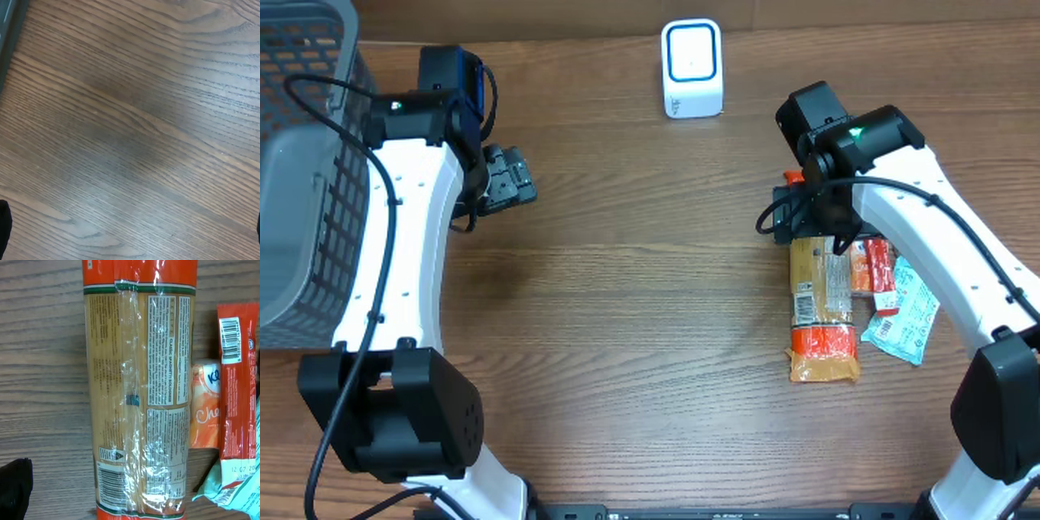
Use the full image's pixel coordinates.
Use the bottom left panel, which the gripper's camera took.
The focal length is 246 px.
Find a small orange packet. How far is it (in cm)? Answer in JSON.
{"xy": [203, 411], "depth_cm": 19.9}
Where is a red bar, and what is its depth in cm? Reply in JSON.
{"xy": [236, 391], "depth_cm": 18.8}
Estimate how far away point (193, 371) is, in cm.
19.2
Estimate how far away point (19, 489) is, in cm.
8.6
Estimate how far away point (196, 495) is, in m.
0.238
